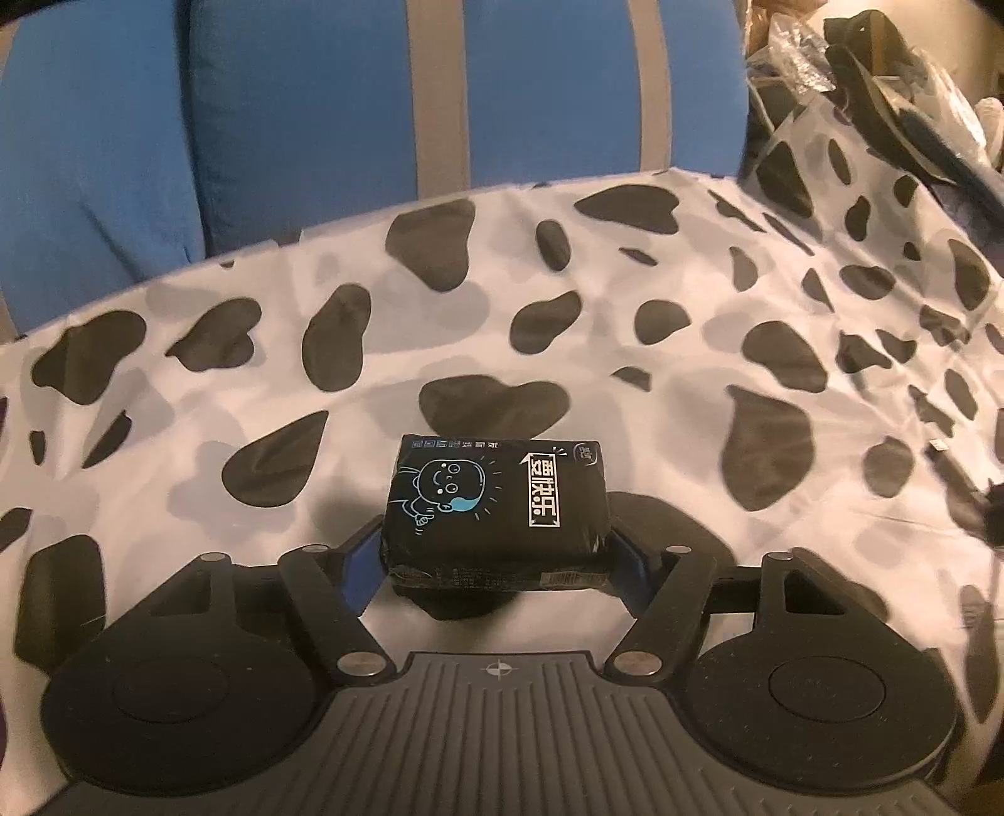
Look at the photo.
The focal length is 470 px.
How wide does the hand have to open to take the black tissue pack? [meters]

0.067 m.

What's the camera's distance to the black tissue pack? [meters]

0.135 m.

